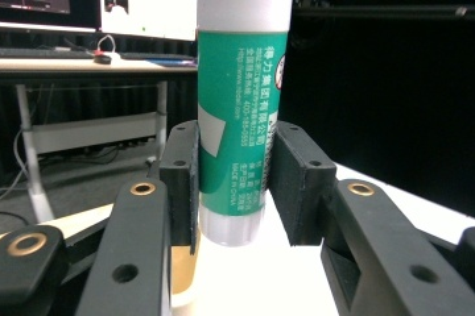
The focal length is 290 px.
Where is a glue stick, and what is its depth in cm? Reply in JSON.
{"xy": [243, 25], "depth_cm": 7.7}
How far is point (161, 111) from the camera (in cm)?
181.5
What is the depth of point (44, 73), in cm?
87.4
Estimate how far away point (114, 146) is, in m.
2.208
